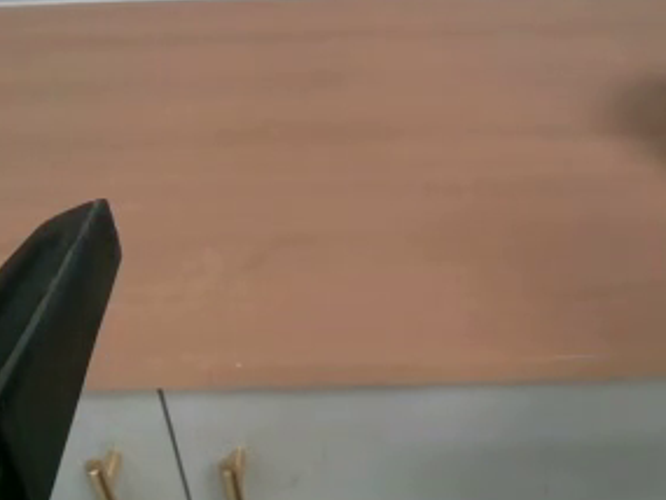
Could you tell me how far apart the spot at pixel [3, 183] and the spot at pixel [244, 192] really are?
Just about 188 millimeters.
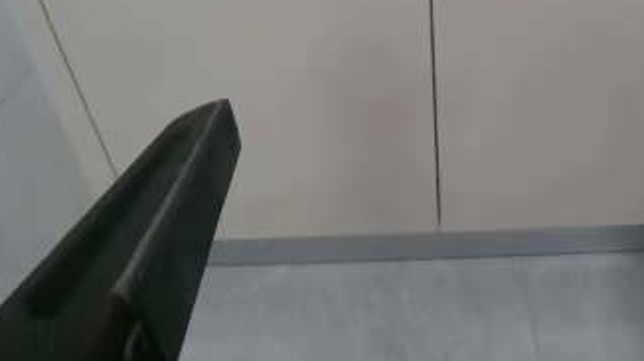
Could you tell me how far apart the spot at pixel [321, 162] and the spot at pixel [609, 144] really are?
Just about 367 millimeters.
